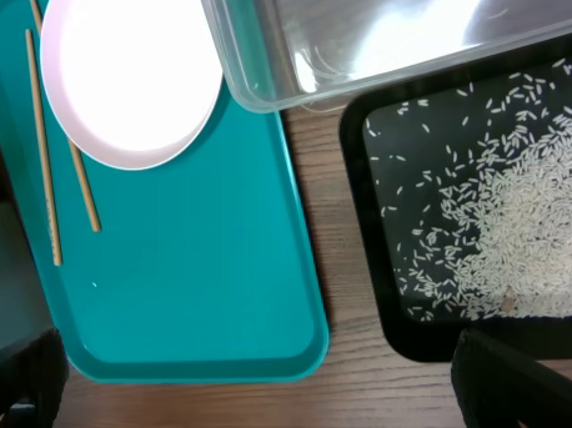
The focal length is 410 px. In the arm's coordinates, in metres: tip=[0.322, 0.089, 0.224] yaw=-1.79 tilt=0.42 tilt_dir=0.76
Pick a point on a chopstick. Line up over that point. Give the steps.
Chopstick: pixel (38, 11)
Spot straight below the gripper: (363, 192)
Gap right in the image ≈ -0.309 m
Gap up in the image ≈ 0.151 m
Image right, in the arm's axes = (cos(yaw), sin(yaw)) = (cos(-1.79), sin(-1.79)) = (-0.217, -0.976)
Image up, in the arm's axes = (-sin(yaw), cos(yaw)) = (0.976, -0.217)
Move = gap right * image right + gap up * image up = -0.309 * (-0.217, -0.976) + 0.151 * (0.976, -0.217) = (0.214, 0.269) m
Goal = tip + move = (0.322, 0.089) + (0.214, 0.269) = (0.536, 0.358) m
Distance to move = sqrt(0.214^2 + 0.269^2) = 0.344 m
Already lined up (within 0.02 m)? 0.344 >= 0.02, so no
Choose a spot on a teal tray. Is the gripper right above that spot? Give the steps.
Teal tray: pixel (181, 290)
Spot straight below the gripper: (363, 192)
Gap right in the image ≈ -0.161 m
Gap up in the image ≈ -0.108 m
Image right, in the arm's axes = (cos(yaw), sin(yaw)) = (cos(-1.79), sin(-1.79)) = (-0.217, -0.976)
Image up, in the arm's axes = (-sin(yaw), cos(yaw)) = (0.976, -0.217)
Move = gap right * image right + gap up * image up = -0.161 * (-0.217, -0.976) + (-0.108) * (0.976, -0.217) = (-0.070, 0.181) m
Goal = tip + move = (0.322, 0.089) + (-0.070, 0.181) = (0.252, 0.270) m
Distance to move = sqrt((-0.070)^2 + 0.181^2) = 0.194 m
Lined up (within 0.02 m)? 0.194 >= 0.02, so no
